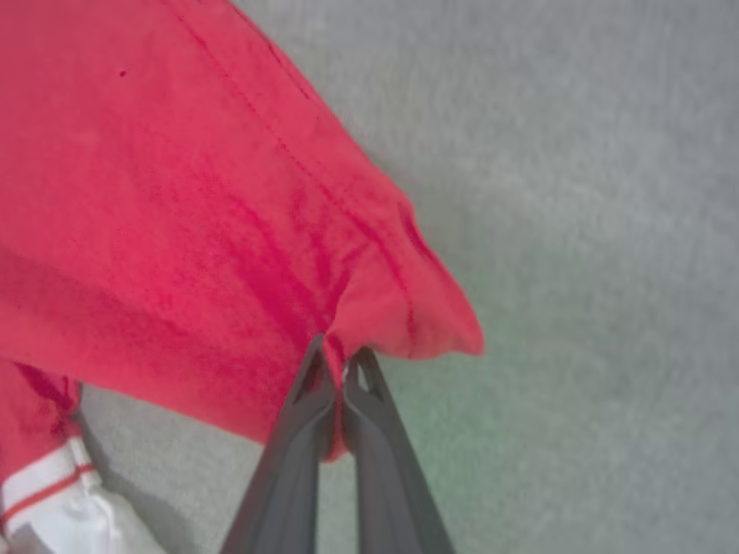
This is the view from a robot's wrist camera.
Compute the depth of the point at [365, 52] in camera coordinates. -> 14.6 cm
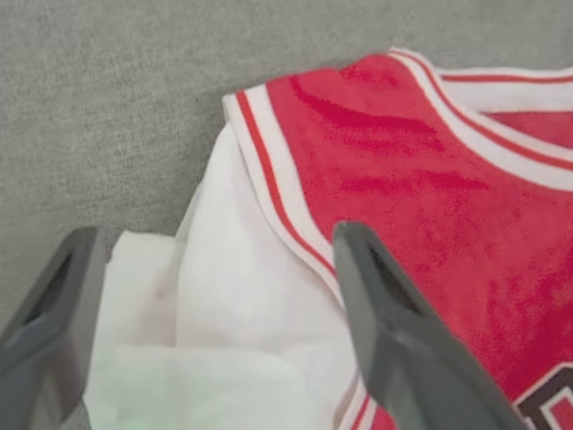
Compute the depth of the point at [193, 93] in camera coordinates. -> 23.7 cm
